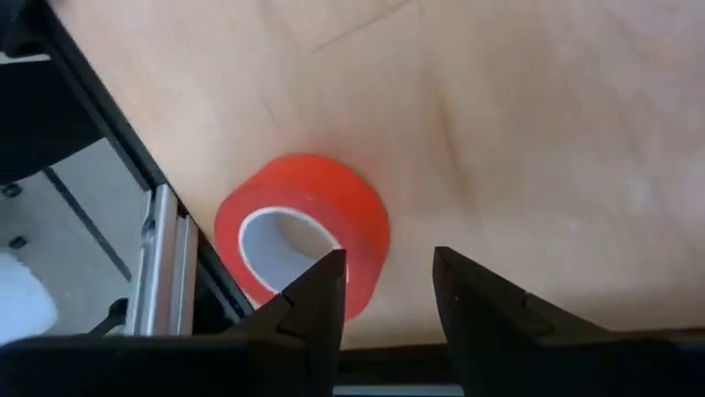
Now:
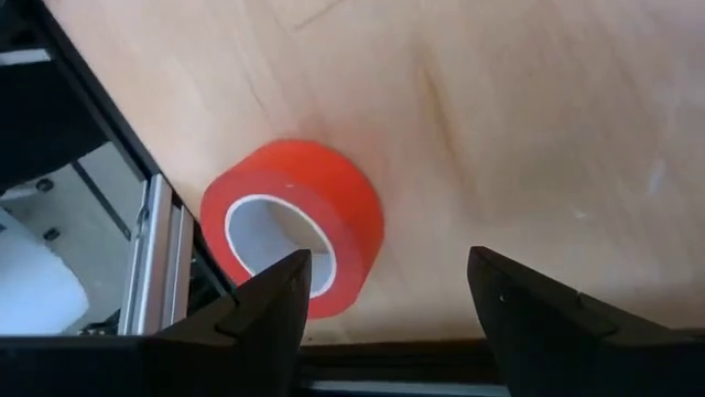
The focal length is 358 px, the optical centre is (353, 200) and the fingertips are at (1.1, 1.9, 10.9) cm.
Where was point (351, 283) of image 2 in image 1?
[364, 290]
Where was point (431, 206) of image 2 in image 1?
[436, 216]
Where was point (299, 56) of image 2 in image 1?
[314, 78]
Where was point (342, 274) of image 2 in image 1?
[355, 280]
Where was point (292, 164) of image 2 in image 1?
[306, 178]
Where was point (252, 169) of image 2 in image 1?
[268, 182]
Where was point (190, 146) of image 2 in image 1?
[199, 157]
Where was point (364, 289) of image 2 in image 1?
[374, 295]
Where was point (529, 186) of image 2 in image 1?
[526, 200]
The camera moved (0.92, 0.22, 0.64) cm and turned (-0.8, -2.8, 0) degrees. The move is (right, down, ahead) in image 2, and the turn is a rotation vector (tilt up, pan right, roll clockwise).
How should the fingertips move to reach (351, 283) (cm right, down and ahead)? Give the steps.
Match in image 1: (364, 290)
Lens distortion: small
Without the rotation = (364, 290) rotated by (0.8, 2.8, 0) degrees = (381, 285)
Disparity in x = 381 - 351 = 30 px
Pixels from centre = 381 - 353 = 28 px
Depth = (focal length × move right - pixels from centre × move ahead) / disparity = (358 × 0.92 - 28 × 0.64) / 30 = (329.36 - 17.92) / 30 = 311.44 / 30 = 10.4 cm
Right of the camera = (x - centre x) × depth / focal length = (351 - 353) × 10.4 / 358 = -0.1 cm
Down from the camera = (y - centre y) × depth / focal length = (283 - 200) × 10.4 / 358 = 2.4 cm
Offset = (right, down, depth) - fingertips = (-0.1, 2.4, 10.4) - (1.1, 1.9, 10.9) = (-1.2, 0.5, -0.5) cm
Between the fingers? yes
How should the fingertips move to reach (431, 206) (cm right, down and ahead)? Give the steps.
Match in image 1: (436, 216)
Lens distortion: small
Without the rotation = (436, 216) rotated by (0.8, 2.8, 0) degrees = (455, 211)
Disparity in x = 455 - 431 = 24 px
Pixels from centre = 455 - 353 = 102 px
Depth = (focal length × move right - pixels from centre × move ahead) / disparity = (358 × 0.92 - 102 × 0.64) / 24 = (329.36 - 65.28) / 24 = 264.08 / 24 = 11.0 cm
Right of the camera = (x - centre x) × depth / focal length = (431 - 353) × 11.0 / 358 = 2.4 cm
Down from the camera = (y - centre y) × depth / focal length = (206 - 200) × 11.0 / 358 = 0.2 cm
Offset = (right, down, depth) - fingertips = (2.4, 0.2, 11.0) - (1.1, 1.9, 10.9) = (1.3, -1.7, 0.1) cm
Between the fingers? maybe
